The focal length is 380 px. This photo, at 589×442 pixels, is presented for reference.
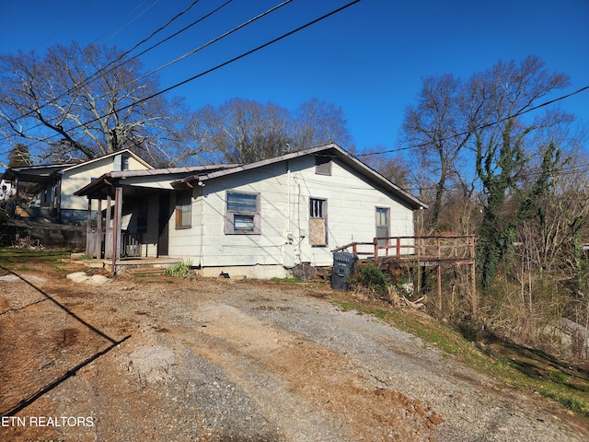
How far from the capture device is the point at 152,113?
33312 millimetres

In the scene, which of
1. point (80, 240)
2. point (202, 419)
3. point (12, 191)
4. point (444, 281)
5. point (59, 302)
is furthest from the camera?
point (12, 191)

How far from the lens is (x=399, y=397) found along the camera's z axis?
4.41 m

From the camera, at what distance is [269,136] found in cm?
3366

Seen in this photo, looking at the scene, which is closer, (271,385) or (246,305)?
(271,385)

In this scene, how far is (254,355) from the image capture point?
5.32 m

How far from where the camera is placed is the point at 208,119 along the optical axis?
3534 centimetres

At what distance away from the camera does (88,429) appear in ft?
10.8

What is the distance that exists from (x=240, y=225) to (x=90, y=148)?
26.5 m

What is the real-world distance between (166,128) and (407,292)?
2716cm

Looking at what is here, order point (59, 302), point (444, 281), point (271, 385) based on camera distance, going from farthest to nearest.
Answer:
point (444, 281) > point (59, 302) > point (271, 385)

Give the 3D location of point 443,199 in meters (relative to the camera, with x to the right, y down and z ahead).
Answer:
(12.66, -1.84, 32.62)

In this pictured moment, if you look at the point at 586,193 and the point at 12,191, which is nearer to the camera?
the point at 586,193

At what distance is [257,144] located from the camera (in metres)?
33.7

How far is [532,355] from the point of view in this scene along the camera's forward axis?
10.5 m

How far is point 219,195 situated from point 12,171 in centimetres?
1802

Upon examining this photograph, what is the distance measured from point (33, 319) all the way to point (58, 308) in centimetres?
70

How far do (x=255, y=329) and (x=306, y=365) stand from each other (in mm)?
1660

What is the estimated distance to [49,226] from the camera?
18906 mm

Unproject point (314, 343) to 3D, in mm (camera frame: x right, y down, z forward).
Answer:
(313, 1932, 6070)

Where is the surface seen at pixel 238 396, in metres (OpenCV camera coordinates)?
(-0.60, 1.89, 4.13)

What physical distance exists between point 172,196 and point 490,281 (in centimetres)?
1586

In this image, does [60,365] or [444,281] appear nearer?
[60,365]
